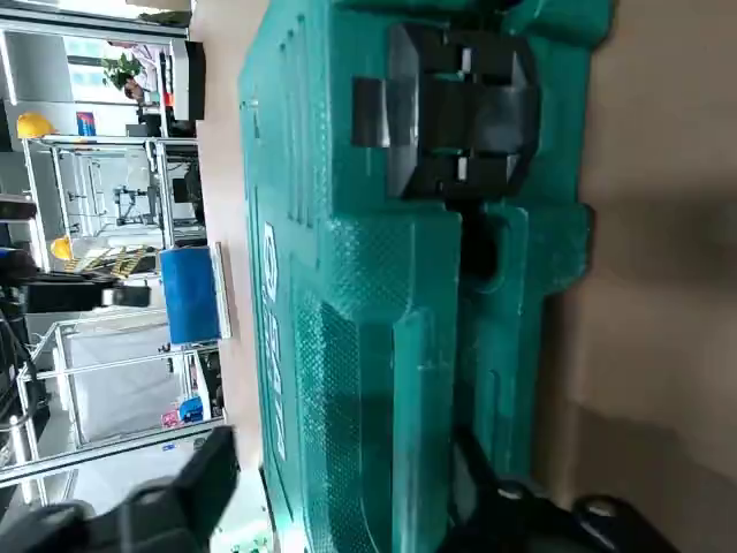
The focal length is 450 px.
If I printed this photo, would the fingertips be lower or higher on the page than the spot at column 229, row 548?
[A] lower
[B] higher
B
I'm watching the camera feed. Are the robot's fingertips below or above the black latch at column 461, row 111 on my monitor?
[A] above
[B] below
B
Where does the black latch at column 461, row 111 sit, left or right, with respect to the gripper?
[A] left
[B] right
B
